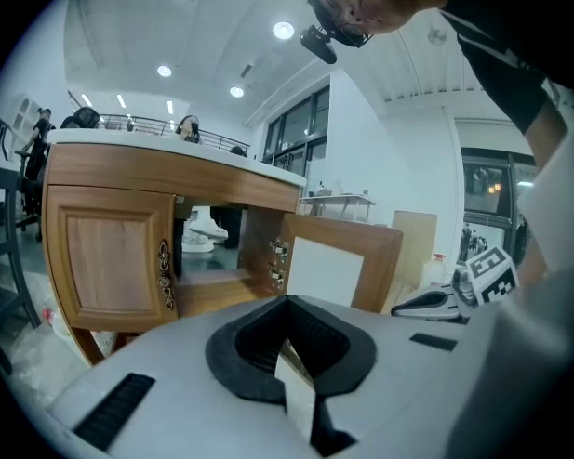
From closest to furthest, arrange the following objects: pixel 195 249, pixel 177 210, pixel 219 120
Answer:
pixel 177 210
pixel 195 249
pixel 219 120

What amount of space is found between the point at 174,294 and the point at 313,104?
5.188m

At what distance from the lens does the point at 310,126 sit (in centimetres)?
348.6

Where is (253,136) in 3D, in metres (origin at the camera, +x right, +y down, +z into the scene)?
(-1.507, -4.235, 5.537)

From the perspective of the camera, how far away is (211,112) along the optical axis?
430.2cm

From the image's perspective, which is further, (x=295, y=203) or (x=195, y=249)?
(x=195, y=249)

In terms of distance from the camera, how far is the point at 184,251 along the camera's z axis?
857 mm

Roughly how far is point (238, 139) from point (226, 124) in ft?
2.751

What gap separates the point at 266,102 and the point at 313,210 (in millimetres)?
4681

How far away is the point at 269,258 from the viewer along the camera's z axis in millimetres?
446

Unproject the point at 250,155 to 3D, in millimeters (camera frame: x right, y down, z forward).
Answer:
(-1572, -3219, 5556)

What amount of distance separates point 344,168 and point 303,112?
3014 millimetres

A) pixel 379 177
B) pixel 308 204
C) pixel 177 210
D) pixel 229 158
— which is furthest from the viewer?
pixel 308 204

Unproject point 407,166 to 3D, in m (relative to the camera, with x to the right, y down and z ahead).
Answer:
(1.825, -0.942, 1.641)

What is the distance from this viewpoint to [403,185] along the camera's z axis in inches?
67.40

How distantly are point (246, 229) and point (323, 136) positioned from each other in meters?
3.551

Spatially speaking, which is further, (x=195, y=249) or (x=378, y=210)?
(x=378, y=210)

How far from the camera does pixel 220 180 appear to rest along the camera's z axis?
25.3cm

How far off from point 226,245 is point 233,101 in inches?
243.93

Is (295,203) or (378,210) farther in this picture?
(378,210)

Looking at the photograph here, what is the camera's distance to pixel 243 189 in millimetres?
286

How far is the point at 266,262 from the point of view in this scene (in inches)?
18.11

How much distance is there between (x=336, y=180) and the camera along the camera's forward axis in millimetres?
2603
